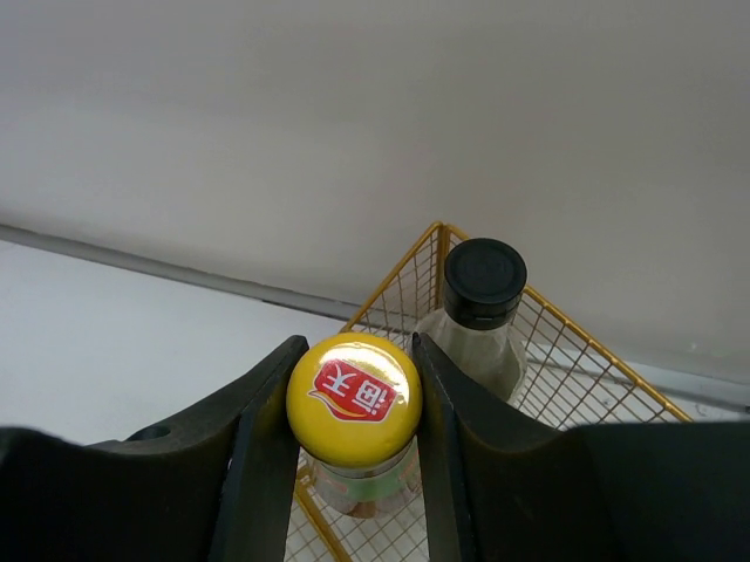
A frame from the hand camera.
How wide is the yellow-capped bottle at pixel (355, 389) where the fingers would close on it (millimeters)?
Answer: 29 millimeters.
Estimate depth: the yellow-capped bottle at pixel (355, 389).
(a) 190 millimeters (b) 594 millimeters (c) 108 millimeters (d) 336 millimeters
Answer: c
